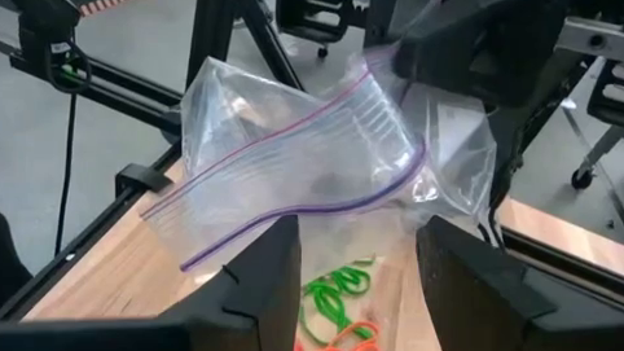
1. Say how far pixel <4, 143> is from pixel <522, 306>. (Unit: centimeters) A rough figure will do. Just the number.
167
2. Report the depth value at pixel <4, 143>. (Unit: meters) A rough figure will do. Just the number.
1.37
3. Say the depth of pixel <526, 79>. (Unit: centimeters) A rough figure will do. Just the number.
15
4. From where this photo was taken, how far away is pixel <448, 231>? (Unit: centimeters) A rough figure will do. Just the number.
10
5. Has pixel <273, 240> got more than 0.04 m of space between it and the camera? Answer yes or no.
yes
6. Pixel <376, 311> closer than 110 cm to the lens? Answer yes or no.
yes
